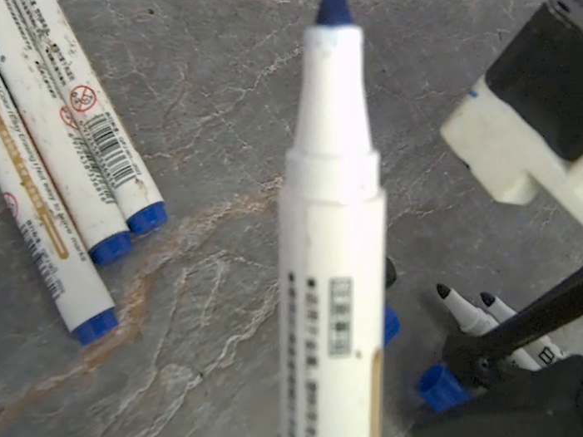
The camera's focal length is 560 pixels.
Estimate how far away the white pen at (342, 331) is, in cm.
6.0
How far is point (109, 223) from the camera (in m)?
0.18
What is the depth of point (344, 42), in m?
0.06
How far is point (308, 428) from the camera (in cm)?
6.3
